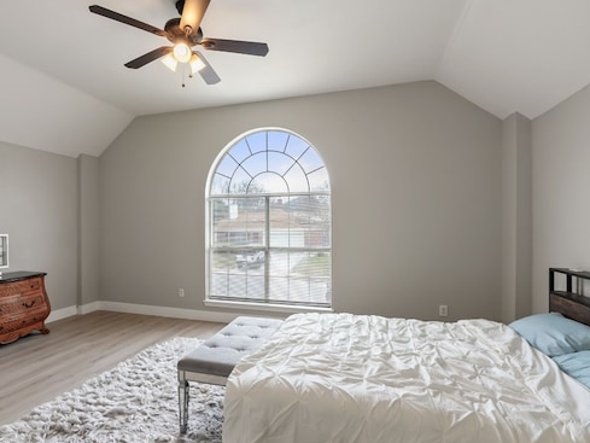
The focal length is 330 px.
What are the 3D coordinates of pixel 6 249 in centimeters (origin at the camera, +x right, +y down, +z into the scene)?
(-338, 33, 367)

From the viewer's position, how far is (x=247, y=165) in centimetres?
466

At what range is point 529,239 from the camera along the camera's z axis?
3536 mm

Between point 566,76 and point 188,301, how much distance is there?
4.63 m

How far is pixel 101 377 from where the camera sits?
2737 millimetres

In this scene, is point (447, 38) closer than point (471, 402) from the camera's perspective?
No

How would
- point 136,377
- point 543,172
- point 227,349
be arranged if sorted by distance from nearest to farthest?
point 227,349 < point 136,377 < point 543,172

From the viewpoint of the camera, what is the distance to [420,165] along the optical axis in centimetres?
400

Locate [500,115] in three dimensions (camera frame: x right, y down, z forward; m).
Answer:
(2.17, -1.12, 3.80)

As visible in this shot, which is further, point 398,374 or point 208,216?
point 208,216

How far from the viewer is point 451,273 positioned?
3.91 m

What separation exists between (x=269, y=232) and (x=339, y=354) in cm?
269

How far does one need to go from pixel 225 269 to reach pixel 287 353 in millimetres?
2870

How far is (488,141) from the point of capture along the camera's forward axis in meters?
3.87

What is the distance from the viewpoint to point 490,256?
384 centimetres

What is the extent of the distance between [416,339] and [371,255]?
1775 mm

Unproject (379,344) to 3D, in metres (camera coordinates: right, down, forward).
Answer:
(0.55, 0.82, 2.25)

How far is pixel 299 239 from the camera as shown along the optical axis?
14.7 ft

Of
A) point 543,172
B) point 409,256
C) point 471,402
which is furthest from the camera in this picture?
point 409,256

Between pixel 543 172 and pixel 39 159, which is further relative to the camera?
pixel 39 159

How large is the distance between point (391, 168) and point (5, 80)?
426 cm

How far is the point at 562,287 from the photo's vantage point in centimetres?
307

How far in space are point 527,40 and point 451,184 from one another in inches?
61.4
